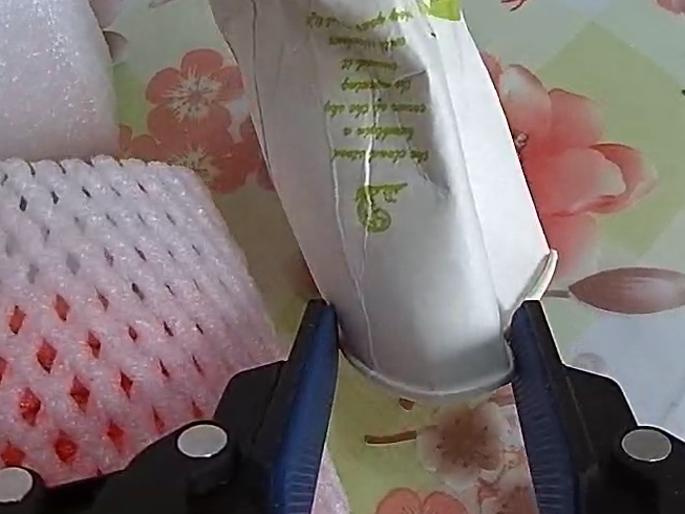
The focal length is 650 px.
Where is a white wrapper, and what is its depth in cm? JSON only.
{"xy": [378, 116], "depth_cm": 10.2}
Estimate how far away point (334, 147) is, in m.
0.105
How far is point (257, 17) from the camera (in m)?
0.103
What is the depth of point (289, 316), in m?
0.152
